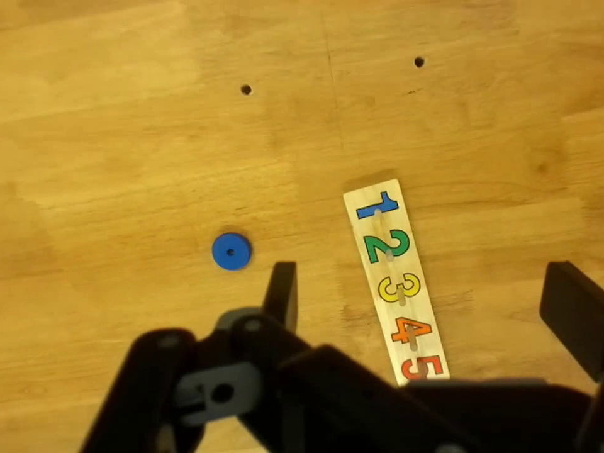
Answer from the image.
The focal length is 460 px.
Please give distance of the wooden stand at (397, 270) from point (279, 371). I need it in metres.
0.359 metres

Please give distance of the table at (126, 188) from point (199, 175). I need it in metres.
0.073 metres

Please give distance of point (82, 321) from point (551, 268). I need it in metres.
0.478 metres

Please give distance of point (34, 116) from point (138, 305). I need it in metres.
0.205 metres

